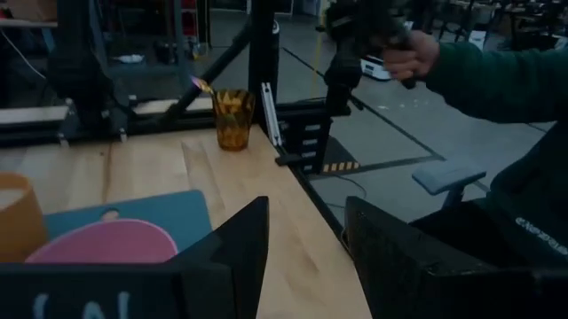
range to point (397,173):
219.3 cm
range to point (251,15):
59.5 cm
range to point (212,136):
67.2 cm
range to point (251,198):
50.7 cm
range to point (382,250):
7.7 cm
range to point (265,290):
36.4 cm
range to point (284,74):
363.2 cm
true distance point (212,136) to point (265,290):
40.8 cm
